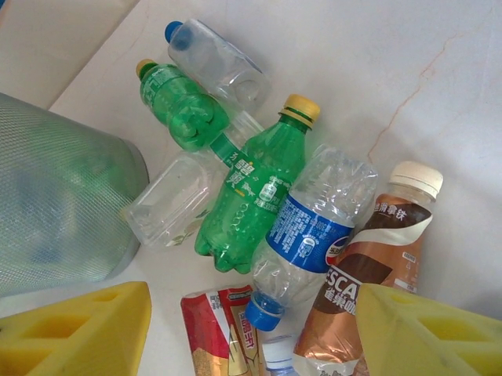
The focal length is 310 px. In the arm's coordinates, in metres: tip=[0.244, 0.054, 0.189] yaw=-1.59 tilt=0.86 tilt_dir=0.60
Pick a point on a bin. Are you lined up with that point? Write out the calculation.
Bin: at (63, 204)
Spot straight below the gripper: (361, 273)
Gap right in the image: about -0.273 m
Gap up in the image: about 0.057 m
Image right, in the arm's axes = (cos(yaw), sin(yaw)) = (cos(-1.59), sin(-1.59)) = (-0.019, -1.000)
Image up, in the arm's axes = (-sin(yaw), cos(yaw)) = (1.000, -0.019)
Move = gap right * image right + gap up * image up = -0.273 * (-0.019, -1.000) + 0.057 * (1.000, -0.019) = (0.062, 0.272) m
Target = tip + move = (0.244, 0.054) + (0.062, 0.272) = (0.306, 0.326) m
Distance to move = sqrt(0.062^2 + 0.272^2) = 0.279 m
Lined up (within 0.02 m)? 0.279 >= 0.02, so no
